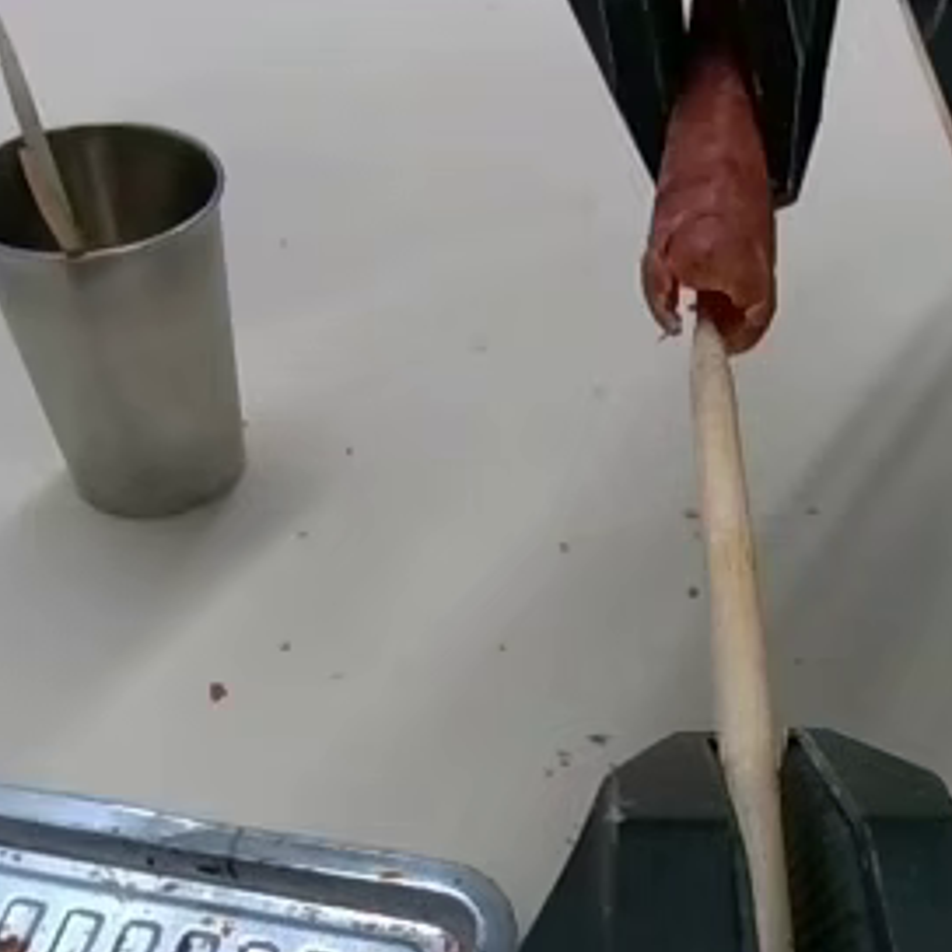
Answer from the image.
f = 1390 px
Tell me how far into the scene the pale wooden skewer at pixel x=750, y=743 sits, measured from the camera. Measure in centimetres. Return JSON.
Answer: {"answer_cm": 9.6}
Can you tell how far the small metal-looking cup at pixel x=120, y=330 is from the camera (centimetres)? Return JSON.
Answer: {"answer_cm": 33.5}
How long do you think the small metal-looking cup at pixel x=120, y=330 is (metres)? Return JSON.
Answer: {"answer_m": 0.099}
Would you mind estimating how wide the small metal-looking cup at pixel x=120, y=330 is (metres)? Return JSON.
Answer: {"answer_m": 0.056}
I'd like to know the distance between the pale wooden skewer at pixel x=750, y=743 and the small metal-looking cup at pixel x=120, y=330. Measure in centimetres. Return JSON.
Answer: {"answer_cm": 28.9}
